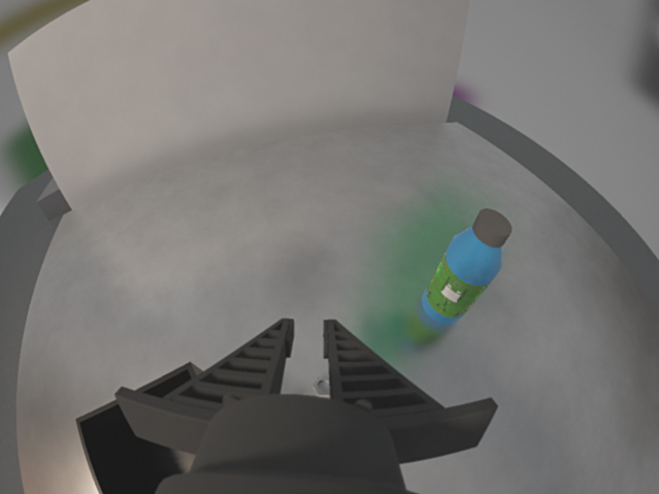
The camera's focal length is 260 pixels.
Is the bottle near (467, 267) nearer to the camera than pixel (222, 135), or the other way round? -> the bottle near (467, 267)
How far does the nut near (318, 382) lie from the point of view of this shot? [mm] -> ~196 millimetres
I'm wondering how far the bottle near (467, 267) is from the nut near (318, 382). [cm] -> ~15.1 centimetres
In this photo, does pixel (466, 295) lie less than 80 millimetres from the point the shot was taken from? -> no
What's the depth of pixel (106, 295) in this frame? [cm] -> ~24.4 centimetres
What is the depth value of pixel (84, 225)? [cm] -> ~33.0 centimetres
